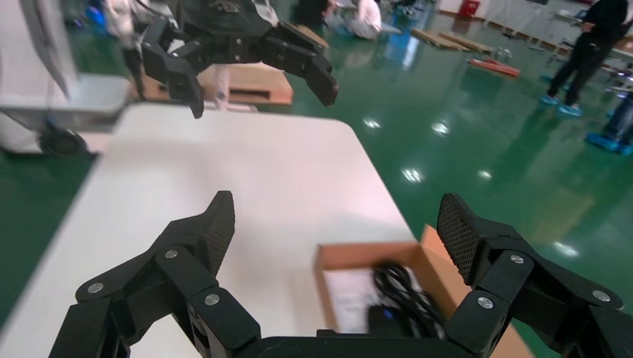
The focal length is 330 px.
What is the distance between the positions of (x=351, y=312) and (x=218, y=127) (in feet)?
1.75

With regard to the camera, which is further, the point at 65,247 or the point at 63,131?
the point at 63,131

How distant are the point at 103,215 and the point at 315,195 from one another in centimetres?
36.3

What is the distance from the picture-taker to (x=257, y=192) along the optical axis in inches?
24.50

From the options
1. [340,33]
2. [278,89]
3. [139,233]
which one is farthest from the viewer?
[340,33]

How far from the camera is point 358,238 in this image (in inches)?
22.31

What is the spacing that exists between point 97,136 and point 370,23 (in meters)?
3.78

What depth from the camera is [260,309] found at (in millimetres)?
444

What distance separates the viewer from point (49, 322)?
38.6cm

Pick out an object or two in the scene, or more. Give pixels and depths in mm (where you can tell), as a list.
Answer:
- mouse (385, 317): 440 mm
- box (358, 253): 495 mm
- cord (399, 287)

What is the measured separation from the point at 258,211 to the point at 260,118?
0.34m

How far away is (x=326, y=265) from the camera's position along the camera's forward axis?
493 millimetres

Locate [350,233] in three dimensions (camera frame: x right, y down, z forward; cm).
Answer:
(5.6, 9.0, 57.2)

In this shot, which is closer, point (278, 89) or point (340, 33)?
point (278, 89)

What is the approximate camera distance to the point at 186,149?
69.4 centimetres

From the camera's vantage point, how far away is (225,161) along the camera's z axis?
68.3 cm

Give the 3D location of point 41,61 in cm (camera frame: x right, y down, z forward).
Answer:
(-111.3, -48.7, 129.5)

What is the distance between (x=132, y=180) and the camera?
0.60 metres
